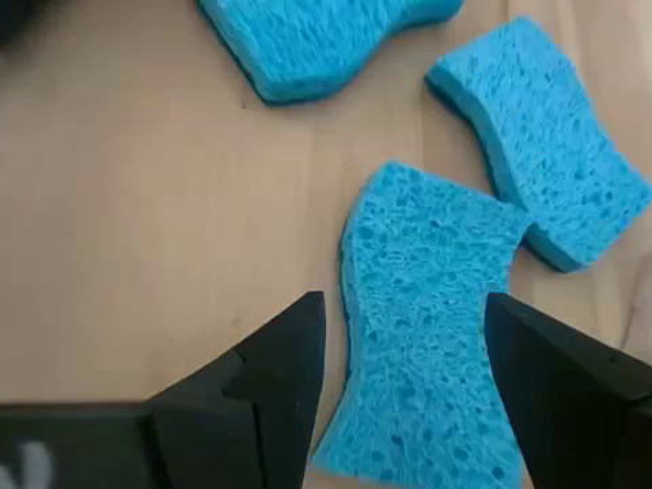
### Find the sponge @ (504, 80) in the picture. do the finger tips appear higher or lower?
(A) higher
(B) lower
B

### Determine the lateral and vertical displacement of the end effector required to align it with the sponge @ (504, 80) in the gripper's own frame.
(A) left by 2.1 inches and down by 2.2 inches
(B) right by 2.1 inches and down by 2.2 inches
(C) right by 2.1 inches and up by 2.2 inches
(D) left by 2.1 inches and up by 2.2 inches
C

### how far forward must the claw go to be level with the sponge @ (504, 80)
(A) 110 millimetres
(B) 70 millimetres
A

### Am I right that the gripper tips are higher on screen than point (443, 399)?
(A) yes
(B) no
A

